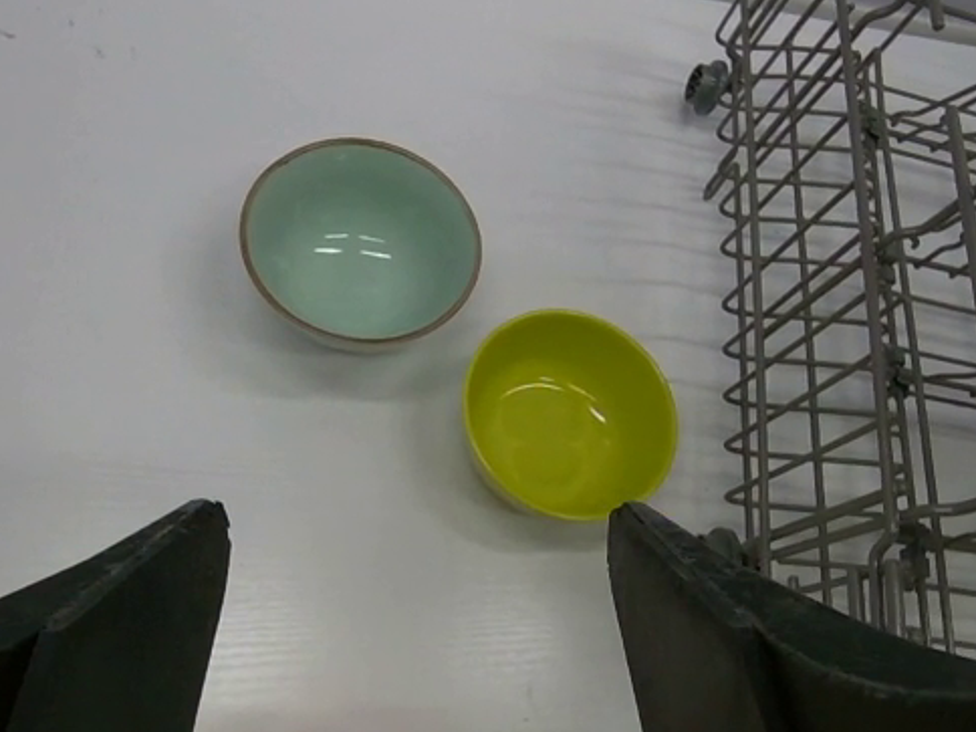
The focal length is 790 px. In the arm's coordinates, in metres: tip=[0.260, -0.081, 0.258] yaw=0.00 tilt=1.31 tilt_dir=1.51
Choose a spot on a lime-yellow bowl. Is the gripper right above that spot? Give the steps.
Lime-yellow bowl: at (569, 404)
Spot straight below the gripper: (331, 671)
Offset right in the picture ≈ 0.124 m
Offset up in the picture ≈ 0.145 m
Picture right, in the arm's axes = (cos(yaw), sin(yaw)) = (cos(0.00), sin(0.00)) = (1.000, 0.000)
Picture up, in the arm's axes = (-sin(yaw), cos(yaw)) = (0.000, 1.000)
Move = offset right × picture right + offset up × picture up = 0.124 × (1.000, 0.000) + 0.145 × (0.000, 1.000) = (0.124, 0.145) m
New position = tip + move = (0.260, -0.081) + (0.124, 0.145) = (0.384, 0.064) m
Distance to move = √(0.124² + 0.145²) = 0.191 m
Lined up (within 0.02 m)? 0.191 ≥ 0.02, so no
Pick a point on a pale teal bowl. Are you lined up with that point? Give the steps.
Pale teal bowl: at (357, 234)
Spot straight below the gripper: (331, 671)
Offset right in the picture ≈ 0.000 m
Offset up in the picture ≈ 0.226 m
Picture right, in the arm's axes = (cos(yaw), sin(yaw)) = (cos(0.00), sin(0.00)) = (1.000, 0.000)
Picture up, in the arm's axes = (-sin(yaw), cos(yaw)) = (0.000, 1.000)
Move = offset right × picture right + offset up × picture up = 0.000 × (1.000, 0.000) + 0.226 × (0.000, 1.000) = (0.000, 0.226) m
New position = tip + move = (0.260, -0.081) + (0.000, 0.226) = (0.260, 0.145) m
Distance to move = √(0.000² + 0.226²) = 0.226 m
Lined up (within 0.02 m)? 0.226 ≥ 0.02, so no
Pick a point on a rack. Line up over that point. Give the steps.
Rack: at (918, 551)
Spot straight below the gripper: (331, 671)
Offset right in the picture ≈ 0.317 m
Offset up in the picture ≈ 0.065 m
Picture right, in the arm's axes = (cos(yaw), sin(yaw)) = (cos(0.00), sin(0.00)) = (1.000, 0.000)
Picture up, in the arm's axes = (-sin(yaw), cos(yaw)) = (0.000, 1.000)
Move = offset right × picture right + offset up × picture up = 0.317 × (1.000, 0.000) + 0.065 × (0.000, 1.000) = (0.317, 0.065) m
New position = tip + move = (0.260, -0.081) + (0.317, 0.065) = (0.577, -0.016) m
Distance to move = √(0.317² + 0.065²) = 0.324 m
Lined up to begin with (within 0.02 m)? 0.324 ≥ 0.02, so no
